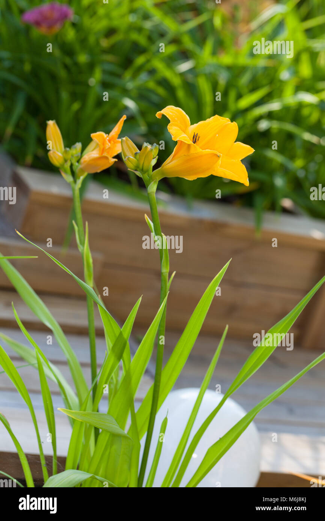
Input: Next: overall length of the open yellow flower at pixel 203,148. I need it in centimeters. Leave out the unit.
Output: 8.6
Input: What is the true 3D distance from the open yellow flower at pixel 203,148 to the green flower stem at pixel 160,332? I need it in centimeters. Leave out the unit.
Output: 15.9
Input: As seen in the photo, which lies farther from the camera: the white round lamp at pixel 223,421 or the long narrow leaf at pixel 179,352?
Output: white round lamp
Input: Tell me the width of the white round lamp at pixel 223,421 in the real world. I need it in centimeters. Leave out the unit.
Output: 12.6
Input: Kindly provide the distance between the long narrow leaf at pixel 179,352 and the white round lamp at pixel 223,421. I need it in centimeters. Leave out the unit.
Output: 18.4
